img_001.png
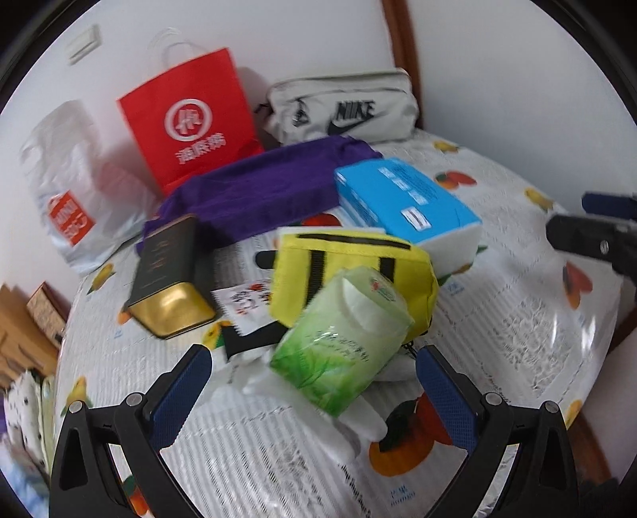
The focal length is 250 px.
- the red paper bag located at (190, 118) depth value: 335 mm.
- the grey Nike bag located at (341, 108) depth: 401 mm.
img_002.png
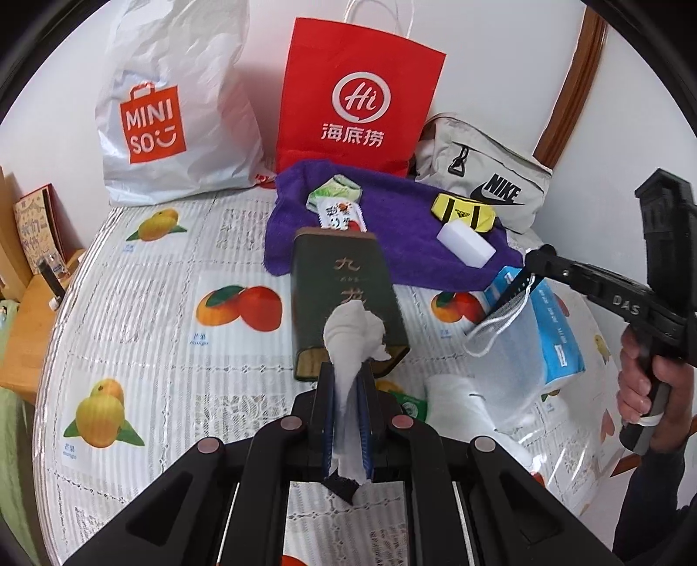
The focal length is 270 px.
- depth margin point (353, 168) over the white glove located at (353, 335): 261 mm.
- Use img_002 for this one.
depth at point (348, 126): 341 mm.
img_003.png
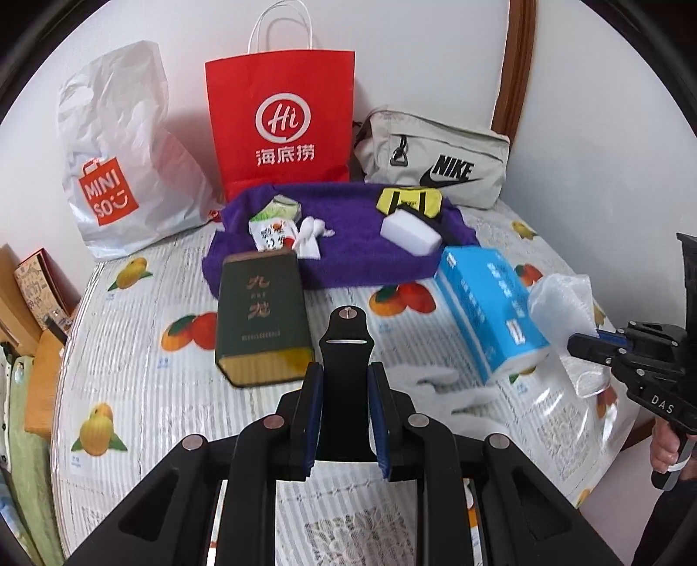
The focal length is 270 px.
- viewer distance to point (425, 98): 472 mm.
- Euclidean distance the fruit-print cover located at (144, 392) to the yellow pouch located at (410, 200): 465 mm.
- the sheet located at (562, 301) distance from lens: 142 mm.
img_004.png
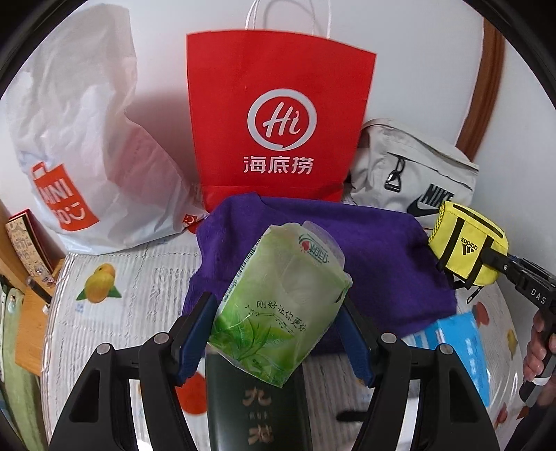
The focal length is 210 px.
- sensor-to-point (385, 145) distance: 306 mm.
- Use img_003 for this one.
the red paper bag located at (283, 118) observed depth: 332 mm.
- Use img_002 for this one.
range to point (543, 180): 441 mm.
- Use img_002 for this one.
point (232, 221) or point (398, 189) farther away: Point (398, 189).
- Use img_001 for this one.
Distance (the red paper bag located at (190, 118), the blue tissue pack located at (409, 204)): 406 mm.
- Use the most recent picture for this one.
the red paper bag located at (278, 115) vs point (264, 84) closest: Point (264, 84).
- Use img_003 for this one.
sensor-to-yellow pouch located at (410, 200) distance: 421 mm.
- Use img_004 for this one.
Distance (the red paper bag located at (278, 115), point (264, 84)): 44 mm.
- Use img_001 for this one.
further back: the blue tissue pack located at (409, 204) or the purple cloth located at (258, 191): The purple cloth.
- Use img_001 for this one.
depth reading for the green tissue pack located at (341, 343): 124 mm.
